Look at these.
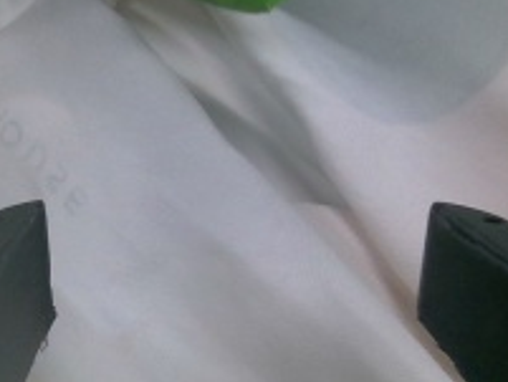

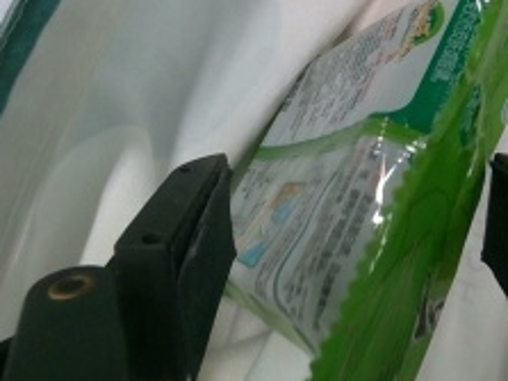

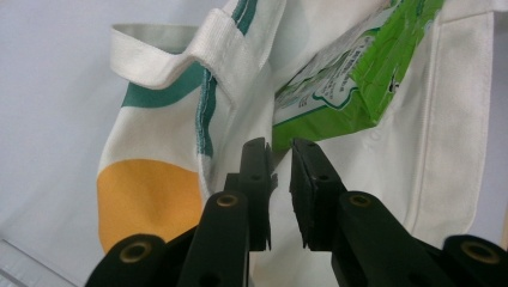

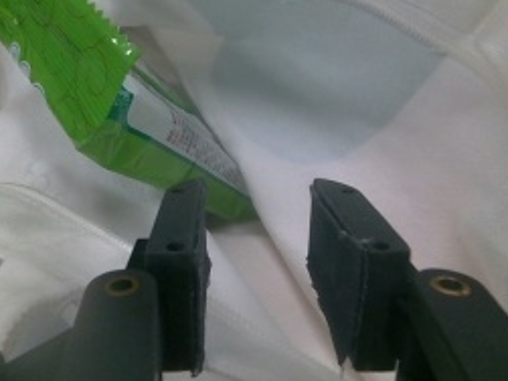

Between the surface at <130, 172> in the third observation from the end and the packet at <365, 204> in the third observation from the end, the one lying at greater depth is the surface at <130, 172> in the third observation from the end.
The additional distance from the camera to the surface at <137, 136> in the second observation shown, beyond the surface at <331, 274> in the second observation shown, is 0.103 meters.
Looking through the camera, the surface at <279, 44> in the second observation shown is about 0.198 meters away.
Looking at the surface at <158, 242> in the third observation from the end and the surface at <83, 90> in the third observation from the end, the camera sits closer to the surface at <158, 242> in the third observation from the end.
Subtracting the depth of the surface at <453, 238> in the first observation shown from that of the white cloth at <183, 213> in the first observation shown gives 0.055 meters.
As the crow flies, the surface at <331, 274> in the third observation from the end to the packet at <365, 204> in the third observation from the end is 0.013 meters.
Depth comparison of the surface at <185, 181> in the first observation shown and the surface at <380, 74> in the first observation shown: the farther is the surface at <380, 74> in the first observation shown.
